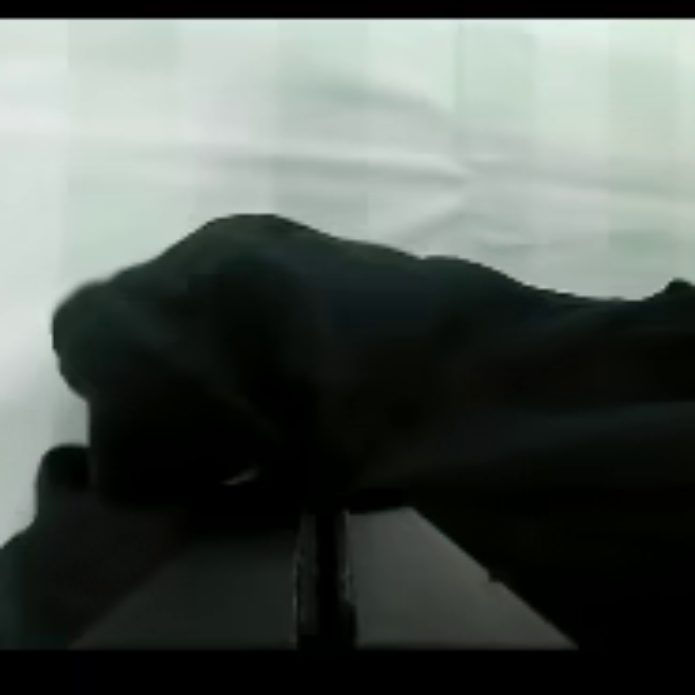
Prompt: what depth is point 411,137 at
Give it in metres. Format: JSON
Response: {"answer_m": 0.372}

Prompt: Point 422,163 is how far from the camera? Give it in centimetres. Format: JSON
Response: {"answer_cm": 37.3}

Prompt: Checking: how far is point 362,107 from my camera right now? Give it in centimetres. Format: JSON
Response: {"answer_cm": 36.5}

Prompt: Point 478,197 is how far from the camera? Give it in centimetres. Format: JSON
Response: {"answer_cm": 38.2}

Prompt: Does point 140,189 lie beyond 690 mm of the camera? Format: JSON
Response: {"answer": false}

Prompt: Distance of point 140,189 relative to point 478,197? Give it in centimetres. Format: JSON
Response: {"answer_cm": 14.1}

